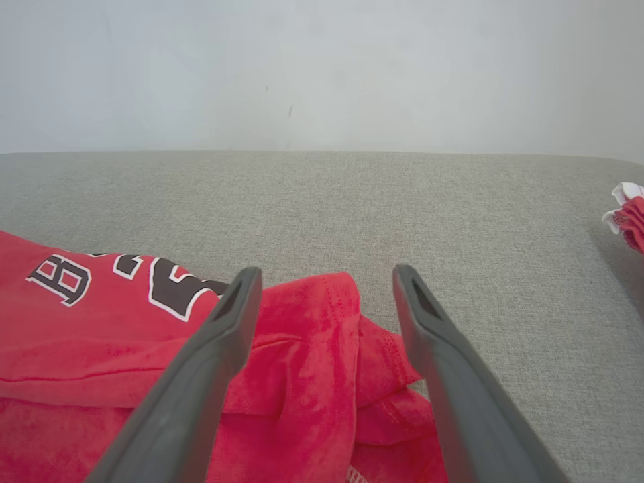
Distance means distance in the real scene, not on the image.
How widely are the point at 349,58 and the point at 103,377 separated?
1.615 ft

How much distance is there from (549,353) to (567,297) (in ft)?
0.162

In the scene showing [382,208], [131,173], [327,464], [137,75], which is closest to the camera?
[327,464]

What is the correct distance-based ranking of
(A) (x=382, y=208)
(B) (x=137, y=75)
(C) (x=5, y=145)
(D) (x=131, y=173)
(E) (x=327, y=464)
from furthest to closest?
1. (C) (x=5, y=145)
2. (B) (x=137, y=75)
3. (D) (x=131, y=173)
4. (A) (x=382, y=208)
5. (E) (x=327, y=464)

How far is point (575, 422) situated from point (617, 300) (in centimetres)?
9.7

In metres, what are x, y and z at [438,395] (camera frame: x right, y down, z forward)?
(0.026, 0.034, 0.069)

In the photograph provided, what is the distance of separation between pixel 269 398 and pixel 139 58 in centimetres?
59.4

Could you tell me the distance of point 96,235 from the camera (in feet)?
0.923

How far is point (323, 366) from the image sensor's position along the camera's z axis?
14.6 centimetres

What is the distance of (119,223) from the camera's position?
0.959ft

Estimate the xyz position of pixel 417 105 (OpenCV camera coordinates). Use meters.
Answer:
(0.145, -0.206, 0.504)

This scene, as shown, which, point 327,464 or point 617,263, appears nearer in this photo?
point 327,464

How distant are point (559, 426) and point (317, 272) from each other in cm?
16.1

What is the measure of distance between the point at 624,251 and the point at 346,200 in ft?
0.721

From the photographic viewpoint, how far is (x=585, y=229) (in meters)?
0.250

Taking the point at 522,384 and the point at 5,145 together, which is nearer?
the point at 522,384

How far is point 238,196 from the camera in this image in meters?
0.319

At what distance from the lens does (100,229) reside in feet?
0.943

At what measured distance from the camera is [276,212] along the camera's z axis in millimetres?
290

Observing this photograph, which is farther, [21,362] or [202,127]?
[202,127]

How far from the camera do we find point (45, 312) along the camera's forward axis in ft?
0.612

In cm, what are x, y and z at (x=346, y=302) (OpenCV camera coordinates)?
(1.3, 3.3, 17.2)

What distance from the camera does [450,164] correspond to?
35.7 cm
